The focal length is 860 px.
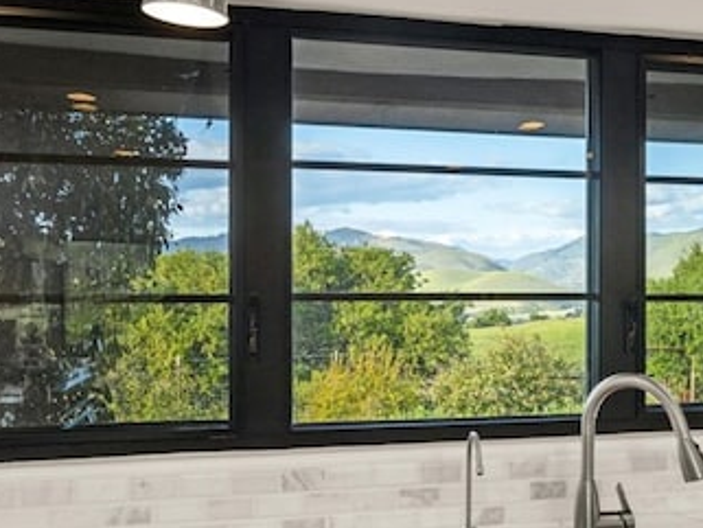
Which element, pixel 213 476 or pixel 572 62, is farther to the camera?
pixel 572 62

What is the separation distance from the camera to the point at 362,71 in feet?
6.70

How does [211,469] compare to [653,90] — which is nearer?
[211,469]

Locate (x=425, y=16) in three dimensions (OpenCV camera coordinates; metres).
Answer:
(0.17, -0.56, 1.98)

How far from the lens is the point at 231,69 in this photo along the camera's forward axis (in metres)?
1.95

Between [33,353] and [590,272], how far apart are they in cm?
129

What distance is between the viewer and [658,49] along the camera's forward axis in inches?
83.4

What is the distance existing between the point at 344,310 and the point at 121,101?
67 centimetres

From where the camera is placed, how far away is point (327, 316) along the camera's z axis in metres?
1.99

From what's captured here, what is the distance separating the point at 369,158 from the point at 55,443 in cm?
93

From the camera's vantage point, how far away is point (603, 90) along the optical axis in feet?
6.87

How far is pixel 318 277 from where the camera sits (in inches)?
78.4

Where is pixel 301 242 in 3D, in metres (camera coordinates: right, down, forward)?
(-0.11, -0.05, 1.98)

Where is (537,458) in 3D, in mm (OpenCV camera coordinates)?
(422, 442, 1918)

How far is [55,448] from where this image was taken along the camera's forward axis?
72.4 inches

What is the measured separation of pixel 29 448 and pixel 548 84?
1.45 metres

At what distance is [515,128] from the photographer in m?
2.10

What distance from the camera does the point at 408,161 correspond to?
2044mm

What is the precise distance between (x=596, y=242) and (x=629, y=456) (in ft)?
1.71

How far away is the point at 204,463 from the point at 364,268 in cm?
56
